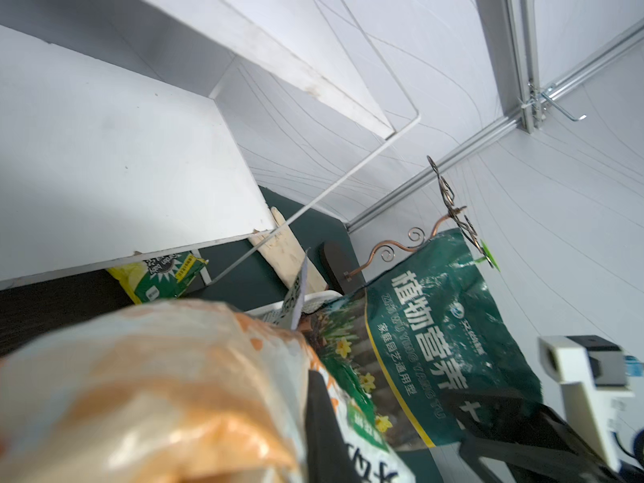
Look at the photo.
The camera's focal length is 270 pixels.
From the yellow-green packet @ column 159, row 272, how far is the spot at pixel column 469, row 153 (inches)? Tell me briefly. -> Looks like 32.4 inches.
Of the spot at pixel column 566, row 463 and the yellow-green packet @ column 159, row 272, which sits deeper in the scene? Tell me briefly. -> The yellow-green packet @ column 159, row 272 is further away.
How far away does the spot at pixel column 596, row 441 sit from the point where this was shot (inches)? Tell me briefly. -> Depth: 9.4 inches.
which of the spot at pixel column 5, row 315 and the spot at pixel column 613, row 24 does the camera see from farther away
Tell me briefly. -> That would be the spot at pixel column 613, row 24.
Checking: how far is the spot at pixel column 369, row 334 from my camera right now (inches)? Tell me briefly. -> Roughly 14.1 inches.
